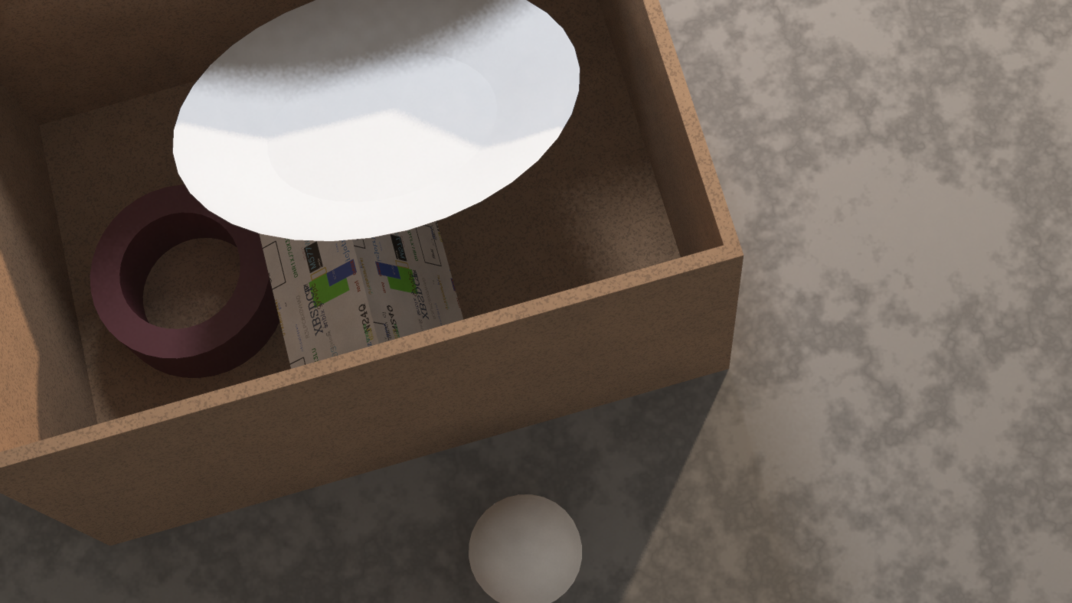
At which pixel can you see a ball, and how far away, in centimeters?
(525, 550), 94.4 centimeters

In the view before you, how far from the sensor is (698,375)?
103.0 centimetres

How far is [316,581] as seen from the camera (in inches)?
39.97

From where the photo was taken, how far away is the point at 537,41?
37.62 inches

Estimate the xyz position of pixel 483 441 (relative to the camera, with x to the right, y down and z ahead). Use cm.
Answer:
(-3.3, 8.7, 103.3)

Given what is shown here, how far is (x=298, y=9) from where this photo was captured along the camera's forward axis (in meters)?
1.009

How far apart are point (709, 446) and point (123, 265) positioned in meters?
0.381

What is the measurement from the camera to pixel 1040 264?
103.9 cm

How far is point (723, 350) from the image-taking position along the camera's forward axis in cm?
98.8

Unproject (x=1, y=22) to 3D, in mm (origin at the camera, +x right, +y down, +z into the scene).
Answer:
(-318, -166, 989)

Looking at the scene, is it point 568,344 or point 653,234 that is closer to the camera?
point 568,344

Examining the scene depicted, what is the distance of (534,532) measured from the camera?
94.8 centimetres

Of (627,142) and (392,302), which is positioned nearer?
(392,302)

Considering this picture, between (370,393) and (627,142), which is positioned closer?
(370,393)

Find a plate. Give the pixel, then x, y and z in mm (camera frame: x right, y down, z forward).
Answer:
[374, 114], at (-92, -107, 952)

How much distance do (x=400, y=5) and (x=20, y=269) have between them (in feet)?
0.903

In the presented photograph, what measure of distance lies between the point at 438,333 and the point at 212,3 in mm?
327

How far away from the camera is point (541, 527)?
95.1 cm

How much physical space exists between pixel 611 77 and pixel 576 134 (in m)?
0.046
